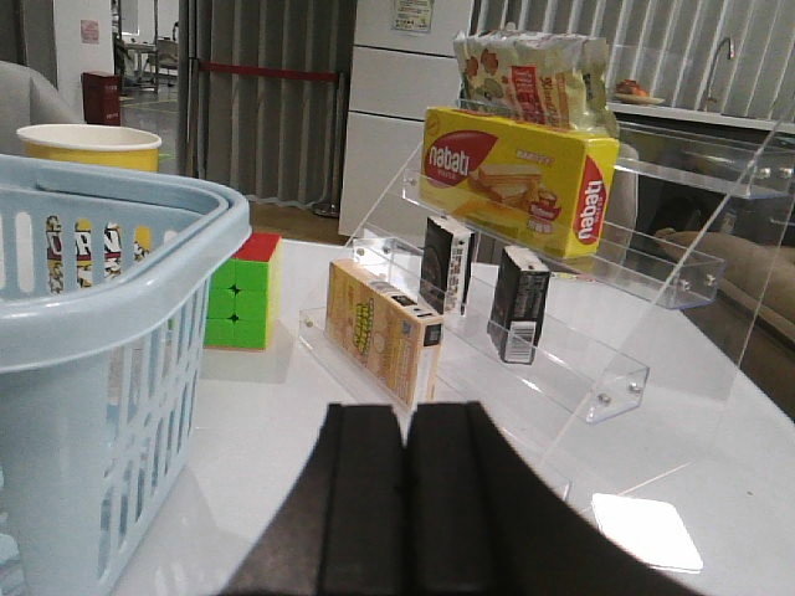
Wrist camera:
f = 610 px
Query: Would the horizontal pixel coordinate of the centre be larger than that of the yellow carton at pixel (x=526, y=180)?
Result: No.
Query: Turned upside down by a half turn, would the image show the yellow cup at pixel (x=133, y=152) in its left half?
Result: No.
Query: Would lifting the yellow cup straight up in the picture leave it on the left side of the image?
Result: Yes.
